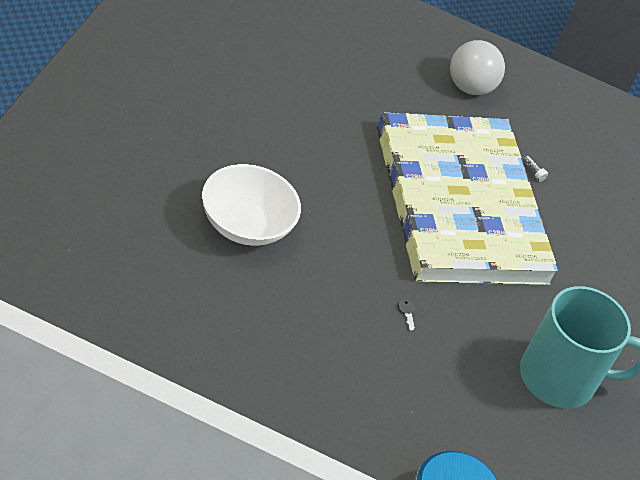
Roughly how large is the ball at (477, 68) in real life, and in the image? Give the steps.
True size ≈ 6.5 cm
Endpoints: (477, 40), (477, 94)
Size in the image = 94 − 40 = 54 px
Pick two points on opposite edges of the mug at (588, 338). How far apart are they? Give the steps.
True size ≈ 12.8 cm
Endpoints: (521, 376), (627, 317)
Size in the image = √((627 − 521)² + (376 − 317)²) = 121 px
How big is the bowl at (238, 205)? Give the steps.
True size ≈ 10.4 cm
Endpoints: (203, 205), (300, 205)
Size in the image = 300 − 203 = 97 px
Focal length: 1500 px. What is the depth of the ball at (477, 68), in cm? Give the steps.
Distance = focal length × true size / size in the image = 1500 × 6.5 / 54 = 180.6 cm
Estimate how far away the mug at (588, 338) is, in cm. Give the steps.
Distance = focal length × true size / size in the image = 1500 × 12.8 / 121 = 158.7 cm
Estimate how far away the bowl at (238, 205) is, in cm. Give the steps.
Distance = focal length × true size / size in the image = 1500 × 10.4 / 97 = 160.8 cm
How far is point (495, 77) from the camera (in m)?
1.81
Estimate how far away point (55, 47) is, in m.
2.78
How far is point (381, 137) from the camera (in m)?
1.75
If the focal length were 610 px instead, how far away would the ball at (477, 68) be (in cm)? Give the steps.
Distance = focal length × true size / size in the image = 610 × 6.5 / 54 = 73.4 cm
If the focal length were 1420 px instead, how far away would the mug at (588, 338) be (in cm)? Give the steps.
Distance = focal length × true size / size in the image = 1420 × 12.8 / 121 = 150.2 cm
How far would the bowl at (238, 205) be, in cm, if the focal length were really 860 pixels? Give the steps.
Distance = focal length × true size / size in the image = 860 × 10.4 / 97 = 92.2 cm
